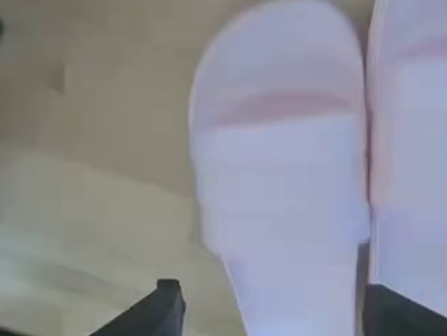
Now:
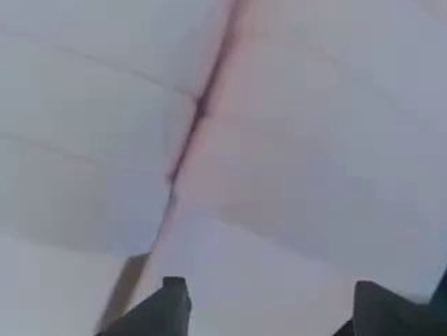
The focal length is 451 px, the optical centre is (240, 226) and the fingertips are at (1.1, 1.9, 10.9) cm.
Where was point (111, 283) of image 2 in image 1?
[354, 262]
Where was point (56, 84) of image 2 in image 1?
[297, 178]
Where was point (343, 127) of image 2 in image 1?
out of view
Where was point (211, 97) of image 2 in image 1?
[372, 150]
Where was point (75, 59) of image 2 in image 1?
[303, 164]
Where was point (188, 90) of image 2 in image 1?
[358, 154]
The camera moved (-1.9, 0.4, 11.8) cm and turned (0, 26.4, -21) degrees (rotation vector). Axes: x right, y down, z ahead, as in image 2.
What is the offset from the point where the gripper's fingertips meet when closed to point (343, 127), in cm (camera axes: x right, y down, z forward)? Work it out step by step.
In image 1: out of view, so can't triangulate
Estimated depth ≈ 12.0 cm
Right of the camera = (x - centre x) · depth / focal length = (343 - 240) · 12.0 / 451 = 2.7 cm
Down from the camera = (y - centre y) · depth / focal length = (127 - 226) · 12.0 / 451 = -2.6 cm
Offset = (right, down, depth) - fingertips = (2.7, -2.6, 12.0) - (1.1, 1.9, 10.9) = (1.6, -4.5, 1.1) cm
Is that point where the fingertips would close? no
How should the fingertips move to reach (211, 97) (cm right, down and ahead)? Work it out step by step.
In image 1: (372, 150)
Lens distortion: small
With the camera's turn undone = (372, 150) rotated by (0, -26.4, 21) degrees = (182, 166)
Shift in y = 166 - 97 = 69 px
Pixels from centre = 166 - 226 = -60 px
Depth = (focal length · move down - pixels from centre · move ahead) / shift = (451 · 0.4 - (-60) · 11.8) / 69 = (180.4 - (-708)) / 69 = 888.4 / 69 = 12.9 cm
Right of the camera = (x - centre x) · depth / focal length = (211 - 240) · 12.9 / 451 = -0.8 cm
Down from the camera = (y - centre y) · depth / focal length = (97 - 226) · 12.9 / 451 = -3.7 cm
Offset = (right, down, depth) - fingertips = (-0.8, -3.7, 12.9) - (1.1, 1.9, 10.9) = (-1.9, -5.6, 2.0) cm
Is that point where the fingertips would close? no
